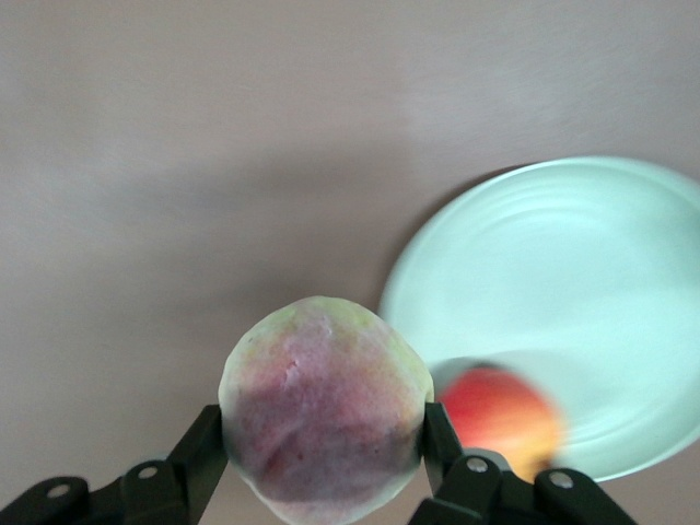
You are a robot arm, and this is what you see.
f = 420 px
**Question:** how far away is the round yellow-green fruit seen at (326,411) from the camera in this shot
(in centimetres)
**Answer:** 12.6 centimetres

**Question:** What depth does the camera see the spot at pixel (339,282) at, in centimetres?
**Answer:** 29.9 centimetres

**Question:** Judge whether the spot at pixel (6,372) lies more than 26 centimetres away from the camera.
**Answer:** yes

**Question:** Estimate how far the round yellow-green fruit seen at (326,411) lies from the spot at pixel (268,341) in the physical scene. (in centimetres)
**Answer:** 3.0 centimetres

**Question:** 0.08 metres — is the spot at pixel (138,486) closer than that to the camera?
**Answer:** no

